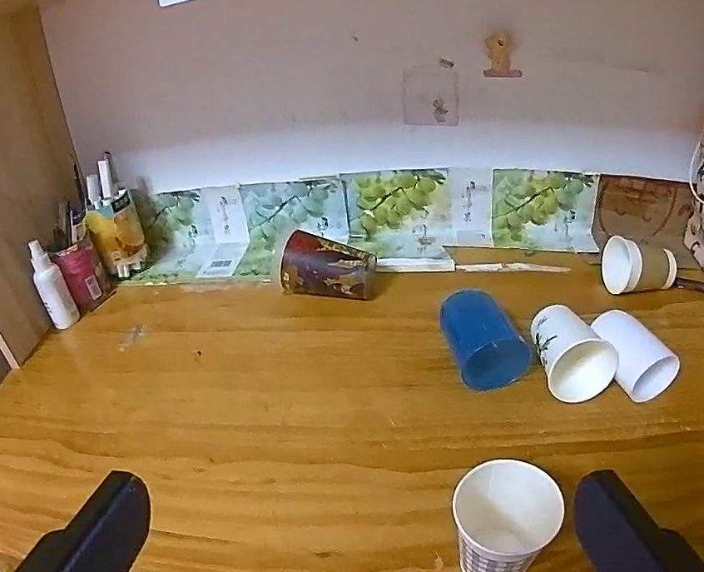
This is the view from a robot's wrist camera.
Taking point (2, 96) as the reference, how far behind it is point (98, 309) in depth in inches? Number only.
=> 5
Taking point (361, 50) as the reference, how far behind it is point (537, 211) in depth in inches? Number only.
=> 4
Taking point (213, 397) as the reference, how far behind it is point (559, 171) in depth in inches? Number only.
=> 6
what is distance of point (554, 253) to the camera
Use inches. Number only.
=> 27
So how far is point (559, 171) from point (213, 397) in inches? Number only.
=> 21
